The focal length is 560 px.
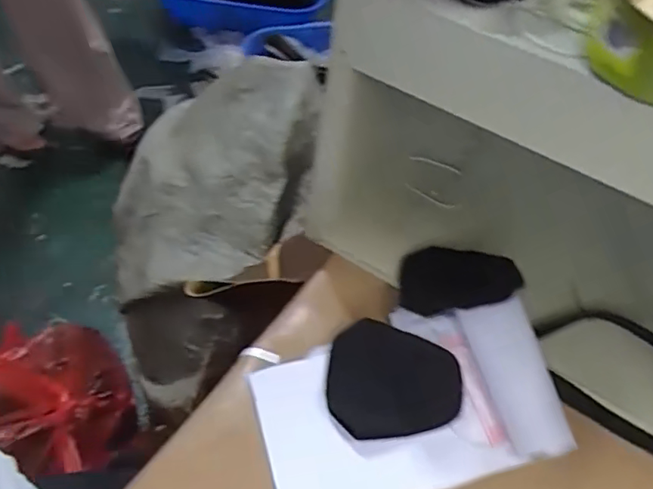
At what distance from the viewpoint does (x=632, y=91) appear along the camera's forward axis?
11.75 inches

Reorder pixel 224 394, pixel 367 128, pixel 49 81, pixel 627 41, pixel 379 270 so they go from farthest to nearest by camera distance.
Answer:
pixel 49 81, pixel 367 128, pixel 379 270, pixel 224 394, pixel 627 41

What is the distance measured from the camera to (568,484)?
0.446m

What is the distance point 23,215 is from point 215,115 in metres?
0.565

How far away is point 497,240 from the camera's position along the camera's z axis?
0.573 meters

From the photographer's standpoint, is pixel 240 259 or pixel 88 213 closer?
pixel 240 259

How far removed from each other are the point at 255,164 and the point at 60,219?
0.601 meters

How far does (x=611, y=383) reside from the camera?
1.607ft

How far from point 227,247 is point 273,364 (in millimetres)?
421

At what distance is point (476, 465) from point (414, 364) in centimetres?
9.0

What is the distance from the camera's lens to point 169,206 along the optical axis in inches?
34.97

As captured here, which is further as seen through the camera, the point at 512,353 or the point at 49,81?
the point at 49,81

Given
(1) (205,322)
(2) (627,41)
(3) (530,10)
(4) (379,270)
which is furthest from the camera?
(1) (205,322)

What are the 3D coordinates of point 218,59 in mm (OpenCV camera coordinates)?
(-324, -555, 1679)

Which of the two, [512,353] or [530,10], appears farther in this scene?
[512,353]

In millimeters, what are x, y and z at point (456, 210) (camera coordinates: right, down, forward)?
(138, -36, 593)

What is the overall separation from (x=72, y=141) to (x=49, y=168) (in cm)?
8.4

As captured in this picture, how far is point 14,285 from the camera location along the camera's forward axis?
1.156 metres

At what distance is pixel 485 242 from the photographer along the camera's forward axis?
577 mm

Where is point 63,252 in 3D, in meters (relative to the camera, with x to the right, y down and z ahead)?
(-0.567, 0.017, 1.206)

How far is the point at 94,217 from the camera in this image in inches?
49.32

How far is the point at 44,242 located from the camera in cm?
120.8

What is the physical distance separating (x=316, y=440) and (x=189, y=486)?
0.099 metres
